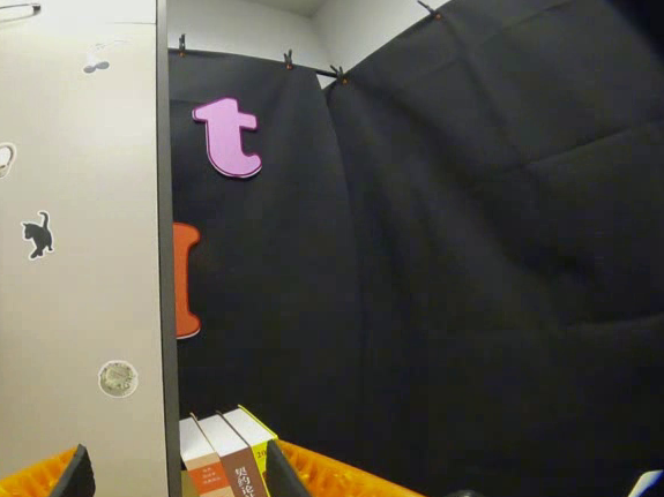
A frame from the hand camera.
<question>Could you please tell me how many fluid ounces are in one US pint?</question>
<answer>There are 16 US fluid ounces in one US pint.</answer>
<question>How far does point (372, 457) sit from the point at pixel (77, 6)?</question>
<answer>1268 mm</answer>
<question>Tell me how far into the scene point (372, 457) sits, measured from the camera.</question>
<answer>833 mm</answer>
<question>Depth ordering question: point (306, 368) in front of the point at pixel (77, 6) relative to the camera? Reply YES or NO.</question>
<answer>NO</answer>
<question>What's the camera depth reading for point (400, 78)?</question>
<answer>942 mm</answer>
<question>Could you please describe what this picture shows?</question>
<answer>A pale panel with stickers stands on the left in front of black cloth hung with clips, with a pink letter t and a reddish-orange letter shape on the cloth and some thick books in something orange below.</answer>
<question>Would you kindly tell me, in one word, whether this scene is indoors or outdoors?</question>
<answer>Indoors.</answer>
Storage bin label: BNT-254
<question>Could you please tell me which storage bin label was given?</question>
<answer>The storage bin label given is BNT-254.</answer>
